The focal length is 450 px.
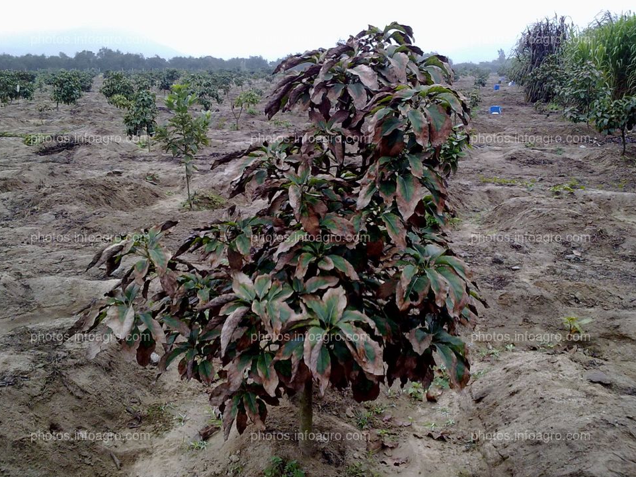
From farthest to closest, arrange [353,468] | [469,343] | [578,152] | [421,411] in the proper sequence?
[578,152]
[469,343]
[421,411]
[353,468]

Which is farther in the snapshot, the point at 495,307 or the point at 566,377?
the point at 495,307

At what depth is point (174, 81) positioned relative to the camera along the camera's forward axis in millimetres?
29502

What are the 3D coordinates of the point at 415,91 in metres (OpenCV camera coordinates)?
(0.34, -0.52, 1.58)

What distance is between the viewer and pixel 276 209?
1.89m

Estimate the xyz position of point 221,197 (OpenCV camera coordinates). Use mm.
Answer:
(-1724, -735, 7981)

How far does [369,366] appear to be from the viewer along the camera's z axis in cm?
145

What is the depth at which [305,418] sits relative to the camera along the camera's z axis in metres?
2.47

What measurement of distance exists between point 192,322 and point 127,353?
0.35 m

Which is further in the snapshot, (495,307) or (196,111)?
(196,111)

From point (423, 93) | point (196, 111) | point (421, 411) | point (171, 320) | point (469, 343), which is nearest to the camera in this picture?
point (423, 93)

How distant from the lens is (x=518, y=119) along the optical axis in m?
16.5

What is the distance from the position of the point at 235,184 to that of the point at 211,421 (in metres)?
1.83

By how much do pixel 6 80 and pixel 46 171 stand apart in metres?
15.0

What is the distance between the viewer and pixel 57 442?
259 cm

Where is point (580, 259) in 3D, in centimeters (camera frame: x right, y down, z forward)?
(315, 26, 539)

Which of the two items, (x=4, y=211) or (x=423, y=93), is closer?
(x=423, y=93)

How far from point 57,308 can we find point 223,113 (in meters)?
19.0

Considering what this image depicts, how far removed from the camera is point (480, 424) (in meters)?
2.90

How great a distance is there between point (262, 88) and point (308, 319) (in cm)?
3256

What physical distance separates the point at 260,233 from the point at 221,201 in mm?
5855

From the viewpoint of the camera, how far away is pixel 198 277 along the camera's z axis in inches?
85.9

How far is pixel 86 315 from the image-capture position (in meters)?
1.82
